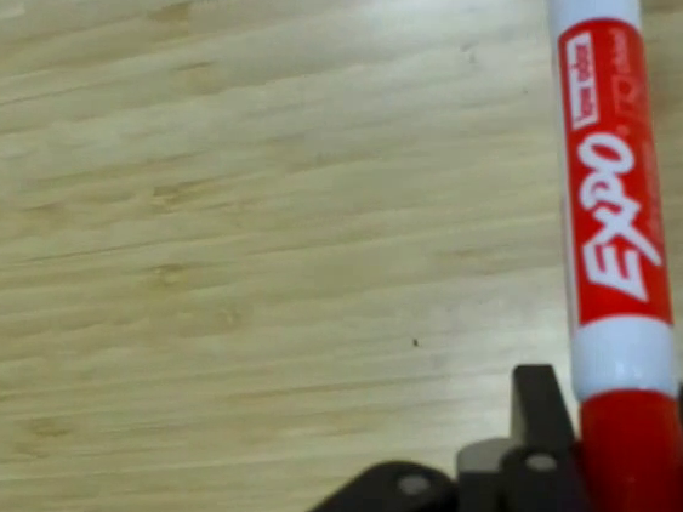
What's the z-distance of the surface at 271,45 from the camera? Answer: 9.9 in
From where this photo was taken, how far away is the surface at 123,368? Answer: 12.0 in
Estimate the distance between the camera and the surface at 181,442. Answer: 12.2 in
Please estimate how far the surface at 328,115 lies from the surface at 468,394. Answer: 3.7 in
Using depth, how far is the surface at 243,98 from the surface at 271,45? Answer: 0.7 in
